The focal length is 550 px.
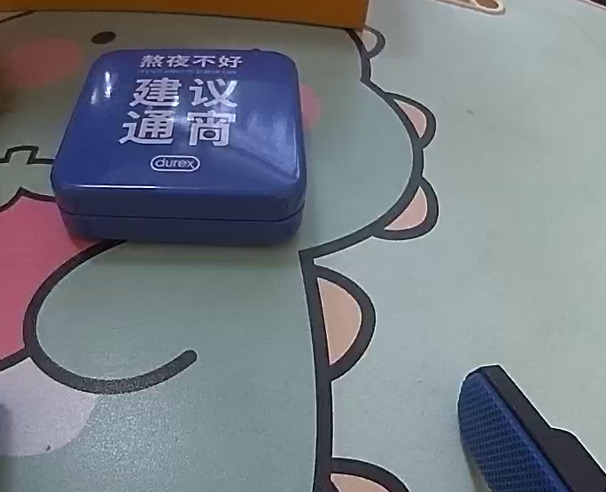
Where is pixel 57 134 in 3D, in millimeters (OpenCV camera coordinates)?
(-80, -37, 164)

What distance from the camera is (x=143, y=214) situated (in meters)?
0.130

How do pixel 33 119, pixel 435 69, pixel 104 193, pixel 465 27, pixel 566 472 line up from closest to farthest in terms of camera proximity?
pixel 566 472, pixel 104 193, pixel 33 119, pixel 435 69, pixel 465 27

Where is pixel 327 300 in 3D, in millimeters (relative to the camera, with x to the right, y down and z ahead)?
(6, 14, 135)

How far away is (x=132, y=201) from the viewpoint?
0.127 meters

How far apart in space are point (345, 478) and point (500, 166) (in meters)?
0.113

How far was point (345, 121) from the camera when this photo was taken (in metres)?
0.179

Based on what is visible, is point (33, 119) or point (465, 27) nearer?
point (33, 119)

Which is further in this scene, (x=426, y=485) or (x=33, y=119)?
(x=33, y=119)

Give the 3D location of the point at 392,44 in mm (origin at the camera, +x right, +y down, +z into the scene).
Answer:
(38, -82, 212)

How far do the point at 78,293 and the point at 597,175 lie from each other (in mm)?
173

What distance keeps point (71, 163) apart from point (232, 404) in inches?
2.82

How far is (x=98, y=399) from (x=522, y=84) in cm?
19.2

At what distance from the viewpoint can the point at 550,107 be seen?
197 mm

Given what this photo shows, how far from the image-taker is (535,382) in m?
0.125

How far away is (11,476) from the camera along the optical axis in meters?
0.099

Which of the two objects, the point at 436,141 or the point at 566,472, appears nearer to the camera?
the point at 566,472

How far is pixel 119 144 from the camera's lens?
13.3cm

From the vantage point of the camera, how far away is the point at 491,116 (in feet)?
0.617

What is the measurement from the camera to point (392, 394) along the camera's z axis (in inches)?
4.78

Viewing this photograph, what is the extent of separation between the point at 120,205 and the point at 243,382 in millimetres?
52

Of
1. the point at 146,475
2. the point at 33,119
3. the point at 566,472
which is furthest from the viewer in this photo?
the point at 33,119
